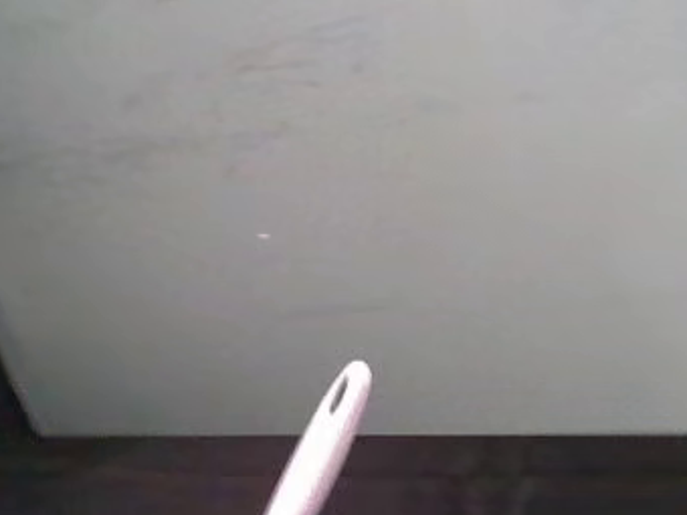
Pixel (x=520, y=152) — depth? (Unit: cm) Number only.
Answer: 69.6
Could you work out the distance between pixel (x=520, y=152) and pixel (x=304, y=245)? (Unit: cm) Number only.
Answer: 22.8
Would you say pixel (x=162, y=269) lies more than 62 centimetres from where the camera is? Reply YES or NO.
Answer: YES
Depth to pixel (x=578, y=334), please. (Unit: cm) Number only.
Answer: 75.2
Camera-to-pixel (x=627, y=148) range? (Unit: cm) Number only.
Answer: 66.9
